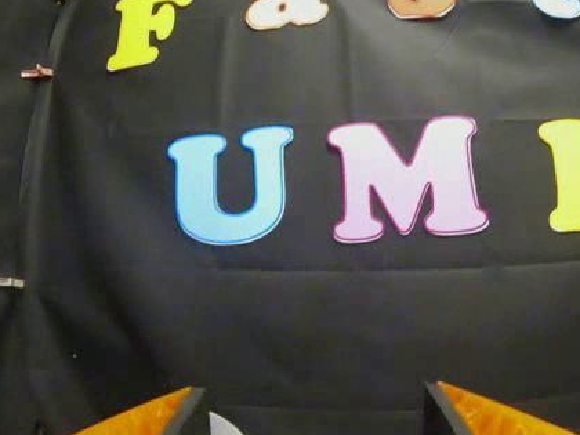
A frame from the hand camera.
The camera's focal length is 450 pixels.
> Which is the closer of the two, the surface at (380, 352) or the surface at (7, 178)?
The surface at (380, 352)
> What is the depth value of the surface at (361, 173)? A rough figure will do.
1.04 meters
> depth of the surface at (159, 307)
A rough figure will do.
1.08 meters
